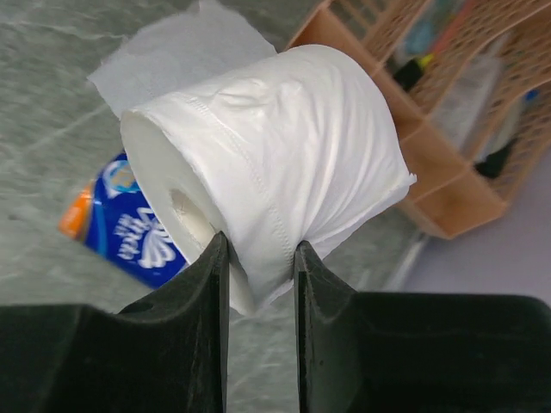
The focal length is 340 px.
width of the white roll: 9.4 cm
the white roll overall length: 13.7 cm
